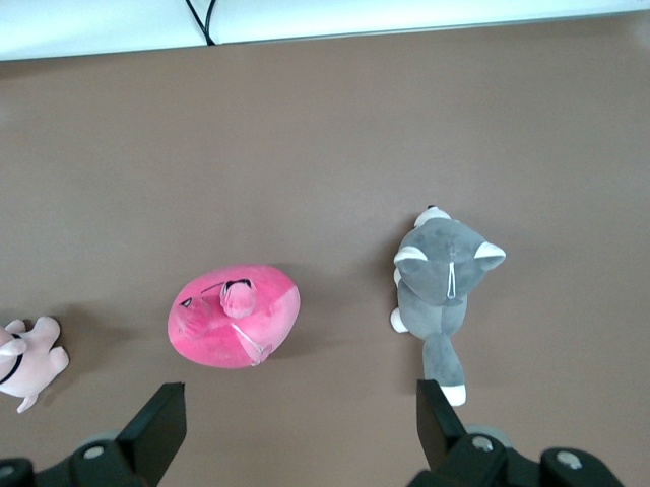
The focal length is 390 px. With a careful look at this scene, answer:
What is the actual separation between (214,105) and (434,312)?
47.8 cm

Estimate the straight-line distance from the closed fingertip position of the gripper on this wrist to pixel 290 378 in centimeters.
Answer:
51.1

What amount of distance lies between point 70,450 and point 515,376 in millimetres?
751

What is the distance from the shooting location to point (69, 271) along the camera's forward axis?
0.653 metres

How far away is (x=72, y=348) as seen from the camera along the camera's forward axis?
65.4cm

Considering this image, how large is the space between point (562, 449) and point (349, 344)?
556 millimetres

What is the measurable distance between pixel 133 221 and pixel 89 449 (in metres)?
0.613

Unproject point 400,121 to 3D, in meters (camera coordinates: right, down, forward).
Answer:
(0.119, -0.202, 0.640)

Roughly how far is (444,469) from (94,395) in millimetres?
725

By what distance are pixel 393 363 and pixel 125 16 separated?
0.696 metres

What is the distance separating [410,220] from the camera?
0.640 m

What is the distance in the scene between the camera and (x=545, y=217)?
0.635 metres

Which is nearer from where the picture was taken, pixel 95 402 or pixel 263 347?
pixel 263 347

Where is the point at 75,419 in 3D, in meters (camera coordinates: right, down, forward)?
(-0.424, 0.294, 0.654)

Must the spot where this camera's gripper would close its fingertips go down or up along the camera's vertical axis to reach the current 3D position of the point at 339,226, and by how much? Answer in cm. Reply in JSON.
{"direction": "up", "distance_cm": 9.0}

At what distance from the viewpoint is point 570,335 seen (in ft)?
2.085

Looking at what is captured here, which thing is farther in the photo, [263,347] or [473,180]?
[473,180]

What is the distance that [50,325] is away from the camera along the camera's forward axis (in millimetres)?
634

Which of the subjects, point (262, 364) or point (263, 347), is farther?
point (262, 364)

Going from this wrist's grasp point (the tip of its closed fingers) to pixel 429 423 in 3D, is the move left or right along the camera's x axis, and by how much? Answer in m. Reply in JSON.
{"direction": "right", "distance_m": 0.045}

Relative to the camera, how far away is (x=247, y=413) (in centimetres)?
64.8

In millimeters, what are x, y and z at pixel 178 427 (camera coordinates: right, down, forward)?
(-55, 67, 143)

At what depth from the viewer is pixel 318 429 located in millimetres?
646

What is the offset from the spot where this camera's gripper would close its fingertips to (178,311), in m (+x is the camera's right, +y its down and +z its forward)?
(-0.163, 0.018, 0.292)

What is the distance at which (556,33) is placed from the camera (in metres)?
0.634
